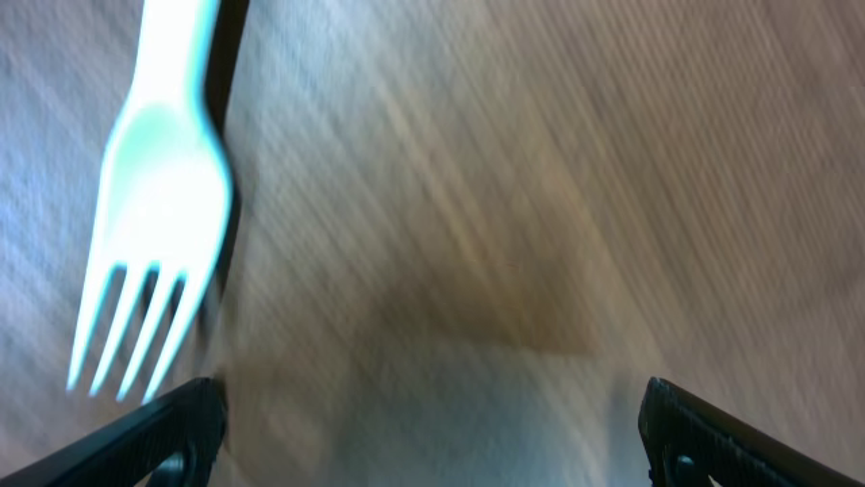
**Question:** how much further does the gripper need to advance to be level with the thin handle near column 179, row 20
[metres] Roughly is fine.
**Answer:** 0.03m

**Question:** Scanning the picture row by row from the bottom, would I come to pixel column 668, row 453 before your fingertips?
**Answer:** Yes

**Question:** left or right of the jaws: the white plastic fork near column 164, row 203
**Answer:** Left

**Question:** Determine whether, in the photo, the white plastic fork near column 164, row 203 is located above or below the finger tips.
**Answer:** Above

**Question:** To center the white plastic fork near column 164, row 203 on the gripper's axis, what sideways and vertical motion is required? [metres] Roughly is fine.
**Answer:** Left: 0.06m; up: 0.04m

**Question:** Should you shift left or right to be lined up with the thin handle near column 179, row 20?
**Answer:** Left

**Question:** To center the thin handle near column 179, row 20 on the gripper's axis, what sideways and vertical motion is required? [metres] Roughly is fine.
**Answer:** Left: 0.05m; up: 0.07m

